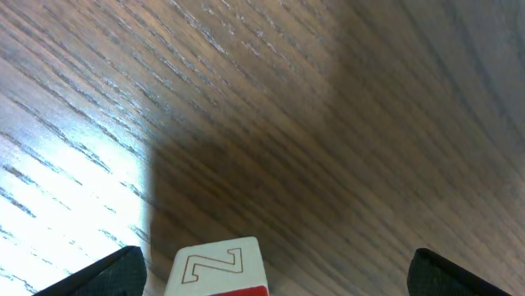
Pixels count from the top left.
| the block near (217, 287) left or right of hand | left |
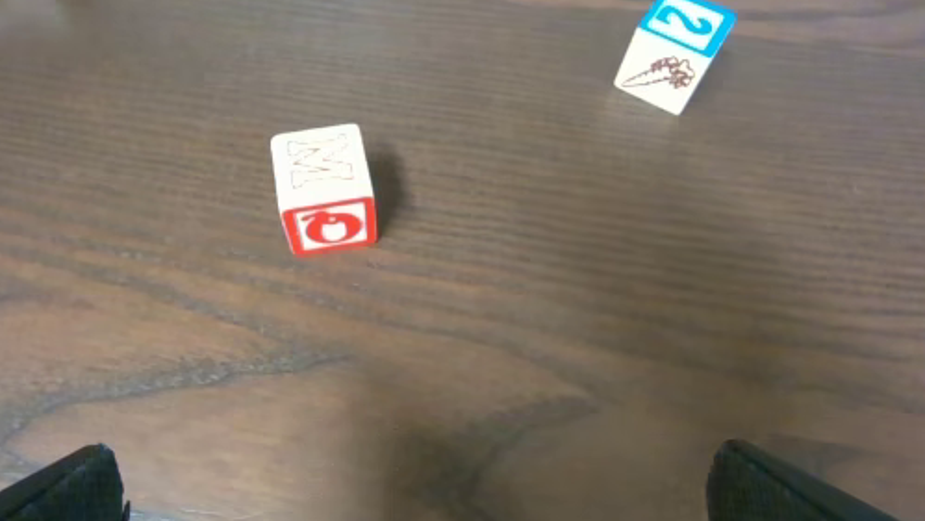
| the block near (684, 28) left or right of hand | right |
